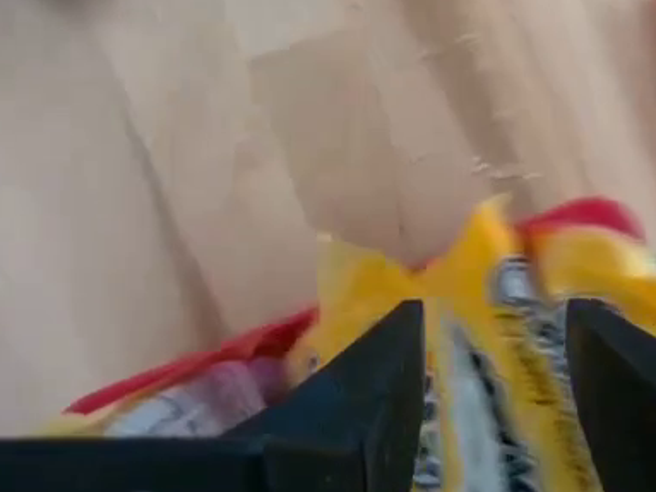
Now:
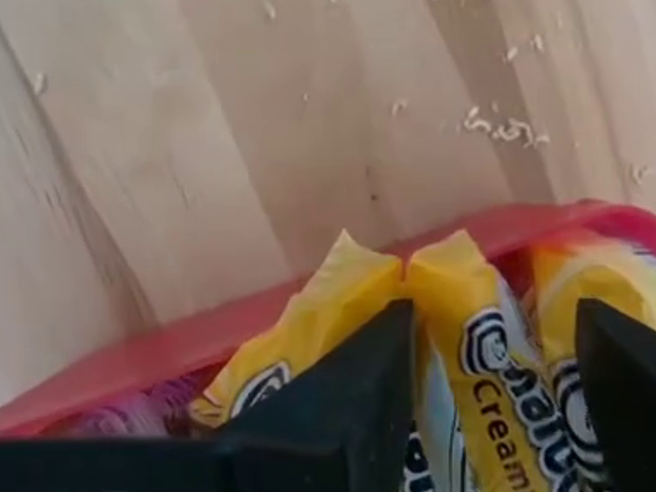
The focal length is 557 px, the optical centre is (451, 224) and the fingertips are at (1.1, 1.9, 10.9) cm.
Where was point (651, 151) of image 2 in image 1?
[612, 181]
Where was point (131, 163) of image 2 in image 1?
[215, 203]
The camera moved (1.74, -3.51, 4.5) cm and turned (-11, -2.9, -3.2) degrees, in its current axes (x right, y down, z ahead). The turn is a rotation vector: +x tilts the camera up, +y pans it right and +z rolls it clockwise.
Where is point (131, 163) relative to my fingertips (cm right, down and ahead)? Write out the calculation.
In image 1: (215, 203)
Lens distortion: small
Corrected for the turn = (215, 203) rotated by (11, 2.9, 3.2) degrees = (246, 83)
Shift in x = 246 − 131 = 115 px
Pixels from centre = 246 − 451 = -205 px
Depth = (focal length × move right − pixels from centre × move ahead) ÷ shift = (557 × 1.74 − (-205) × 4.5) ÷ 115 = (969.18 − (-922.5)) ÷ 115 = 1891.68 ÷ 115 = 16.4 cm
Right of the camera = (x − centre x) × depth ÷ focal length = (131 − 451) × 16.4 ÷ 557 = -9.4 cm
Down from the camera = (y − centre y) × depth ÷ focal length = (163 − 224) × 16.4 ÷ 557 = -1.8 cm
Offset = (right, down, depth) − fingertips = (-9.4, -1.8, 16.4) − (1.1, 1.9, 10.9) = (-10.5, -3.7, 5.5) cm
Between the fingers? no
